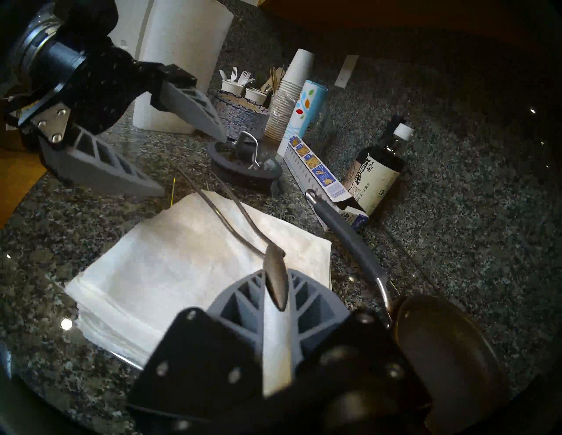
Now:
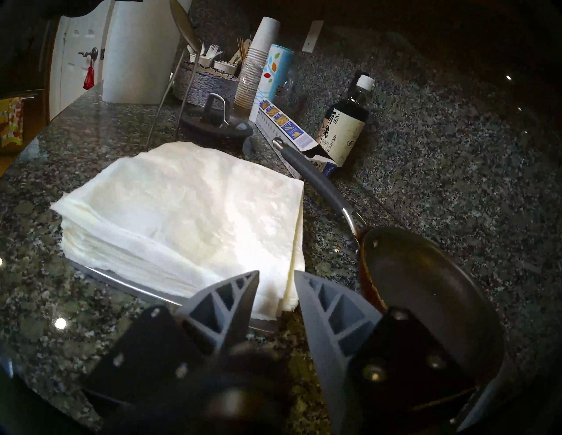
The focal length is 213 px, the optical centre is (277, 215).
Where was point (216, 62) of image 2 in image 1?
[248, 90]
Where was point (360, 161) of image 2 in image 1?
[390, 208]
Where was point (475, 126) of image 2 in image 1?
[514, 188]
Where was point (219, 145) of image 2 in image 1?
[247, 183]
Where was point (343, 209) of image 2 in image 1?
[377, 278]
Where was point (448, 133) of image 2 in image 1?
[486, 192]
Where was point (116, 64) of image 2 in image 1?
hidden
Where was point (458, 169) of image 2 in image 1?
[494, 232]
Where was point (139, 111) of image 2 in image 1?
[170, 142]
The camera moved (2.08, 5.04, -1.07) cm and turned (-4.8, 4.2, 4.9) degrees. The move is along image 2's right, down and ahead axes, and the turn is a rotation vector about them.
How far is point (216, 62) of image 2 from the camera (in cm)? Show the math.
Same point in image 1: (248, 90)
Lens distortion: too large to triangulate
Estimated depth ~ 78.3 cm
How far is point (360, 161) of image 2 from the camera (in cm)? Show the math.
Same point in image 1: (390, 208)
Lens distortion: small
Without the rotation = (390, 208) rotated by (4.8, -4.2, -4.9) degrees = (370, 182)
Parallax in y = 182 - 161 = 21 px
Pixels from centre = 182 - 215 = -33 px
Depth = (focal length * move down - pixels from centre * move ahead) / parallax = (213 * 5.04 - (-33) * (-1.07)) / 21 = (1073.52 - 35.31) / 21 = 1038.21 / 21 = 49.4 cm
